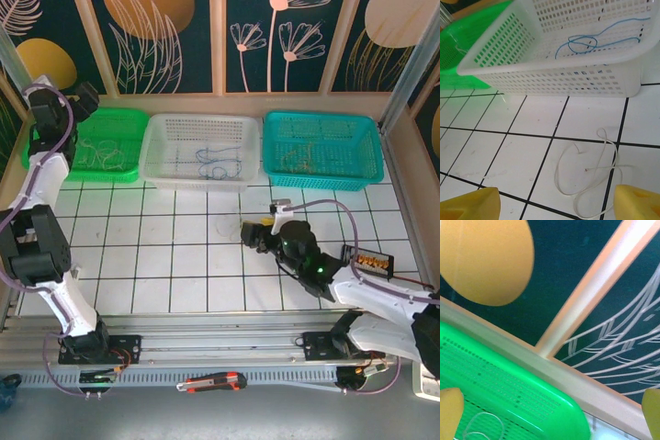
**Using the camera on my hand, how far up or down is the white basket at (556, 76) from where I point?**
up: 0.9cm

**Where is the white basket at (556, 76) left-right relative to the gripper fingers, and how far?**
right: 0.5cm

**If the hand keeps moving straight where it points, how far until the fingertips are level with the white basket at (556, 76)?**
20.5cm

